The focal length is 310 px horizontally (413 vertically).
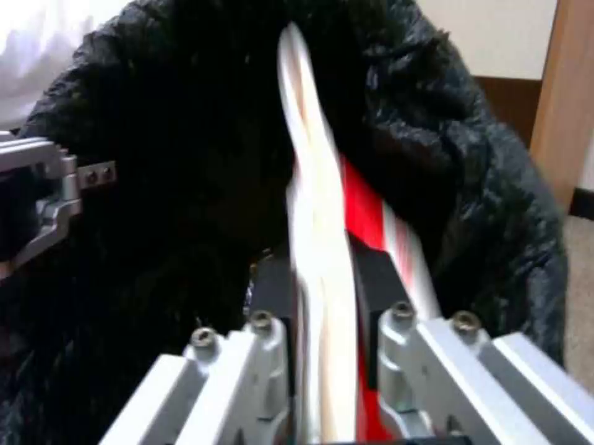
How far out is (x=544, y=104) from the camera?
0.433m

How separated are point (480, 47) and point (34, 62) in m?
0.629

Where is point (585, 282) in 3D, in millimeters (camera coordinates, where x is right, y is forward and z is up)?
(514, 535, -84)

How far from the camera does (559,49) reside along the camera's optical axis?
40.9 centimetres

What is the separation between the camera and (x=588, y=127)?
58.5 cm

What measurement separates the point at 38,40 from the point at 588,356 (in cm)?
80.5

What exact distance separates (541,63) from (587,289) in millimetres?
317

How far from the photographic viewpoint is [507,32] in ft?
1.444

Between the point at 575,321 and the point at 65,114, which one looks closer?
the point at 65,114

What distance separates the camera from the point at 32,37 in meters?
0.377

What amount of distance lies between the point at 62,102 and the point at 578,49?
634 mm

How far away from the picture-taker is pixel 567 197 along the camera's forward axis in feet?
2.049

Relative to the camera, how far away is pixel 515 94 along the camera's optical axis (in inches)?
17.98

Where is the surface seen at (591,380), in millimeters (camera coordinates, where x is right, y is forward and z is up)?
(393, 402, -161)

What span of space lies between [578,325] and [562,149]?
22.2 centimetres

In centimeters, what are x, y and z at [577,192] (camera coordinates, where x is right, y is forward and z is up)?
(62.2, 66.4, 4.5)

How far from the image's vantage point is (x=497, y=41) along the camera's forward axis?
45.2 centimetres

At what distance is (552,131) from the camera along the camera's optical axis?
46.9 cm

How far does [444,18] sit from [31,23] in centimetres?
59.1
